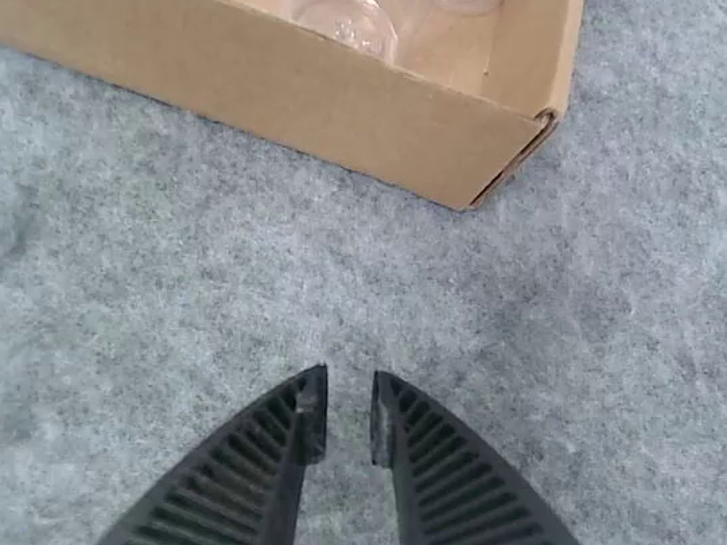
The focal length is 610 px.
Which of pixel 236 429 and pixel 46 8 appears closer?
pixel 236 429

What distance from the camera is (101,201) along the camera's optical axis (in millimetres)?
169

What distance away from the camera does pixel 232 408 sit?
0.158 metres

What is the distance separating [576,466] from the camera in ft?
0.562

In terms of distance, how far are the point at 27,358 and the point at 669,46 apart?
0.787 ft

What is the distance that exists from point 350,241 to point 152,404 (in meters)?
0.069

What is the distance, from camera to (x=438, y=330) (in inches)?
6.92

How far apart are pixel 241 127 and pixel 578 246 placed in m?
0.111

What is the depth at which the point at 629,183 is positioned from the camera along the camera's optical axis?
0.677 feet

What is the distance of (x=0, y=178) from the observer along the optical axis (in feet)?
0.539

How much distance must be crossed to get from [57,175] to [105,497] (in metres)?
0.085

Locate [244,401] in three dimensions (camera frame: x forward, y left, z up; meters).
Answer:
(0.159, 0.031, -0.034)

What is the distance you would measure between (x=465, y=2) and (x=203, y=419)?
0.519ft

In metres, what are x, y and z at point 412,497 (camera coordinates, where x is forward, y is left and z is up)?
(0.103, -0.008, -0.039)

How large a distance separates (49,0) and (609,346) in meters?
0.179

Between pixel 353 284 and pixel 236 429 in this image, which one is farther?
pixel 353 284

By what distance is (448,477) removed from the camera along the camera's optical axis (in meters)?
0.104

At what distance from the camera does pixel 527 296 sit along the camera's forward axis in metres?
0.185

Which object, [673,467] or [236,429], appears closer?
[236,429]

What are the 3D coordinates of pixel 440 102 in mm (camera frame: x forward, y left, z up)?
(145, -18, 40)

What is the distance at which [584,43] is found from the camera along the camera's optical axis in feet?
0.726
